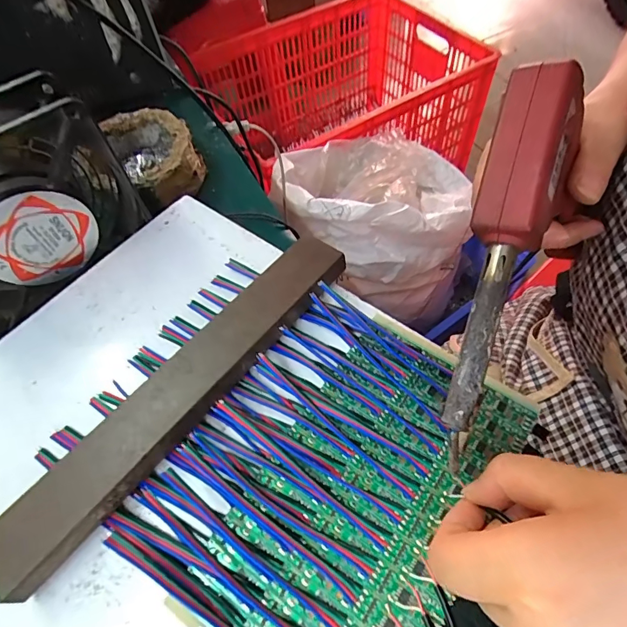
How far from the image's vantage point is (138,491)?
8.00 inches

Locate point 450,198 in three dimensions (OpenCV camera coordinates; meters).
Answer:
(0.264, -0.220, 0.806)

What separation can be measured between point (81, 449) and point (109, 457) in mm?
15

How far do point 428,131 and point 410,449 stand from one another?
3.408 ft

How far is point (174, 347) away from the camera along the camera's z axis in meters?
0.24

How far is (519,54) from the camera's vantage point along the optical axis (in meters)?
2.02

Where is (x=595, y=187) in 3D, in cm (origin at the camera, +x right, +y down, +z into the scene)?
(13.3, -5.9, 19.3)

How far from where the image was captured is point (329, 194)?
2.964ft

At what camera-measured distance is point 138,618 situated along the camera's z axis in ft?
0.60

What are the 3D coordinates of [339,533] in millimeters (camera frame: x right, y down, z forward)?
(12, 97, 189)

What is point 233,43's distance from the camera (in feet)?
3.70

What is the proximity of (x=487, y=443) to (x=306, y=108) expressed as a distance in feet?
4.74

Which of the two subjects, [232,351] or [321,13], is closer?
[232,351]

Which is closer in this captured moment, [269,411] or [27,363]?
[269,411]

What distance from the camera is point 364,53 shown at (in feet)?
4.64

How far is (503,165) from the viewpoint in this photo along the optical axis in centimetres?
17.8

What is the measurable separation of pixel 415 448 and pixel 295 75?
1.40 meters

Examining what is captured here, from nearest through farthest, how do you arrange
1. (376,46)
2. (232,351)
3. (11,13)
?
(232,351) → (11,13) → (376,46)

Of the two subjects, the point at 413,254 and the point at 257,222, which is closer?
the point at 257,222

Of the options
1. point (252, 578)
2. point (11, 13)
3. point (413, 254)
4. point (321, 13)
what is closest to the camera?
point (252, 578)

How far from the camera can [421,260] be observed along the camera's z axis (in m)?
0.71

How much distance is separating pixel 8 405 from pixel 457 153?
4.078ft
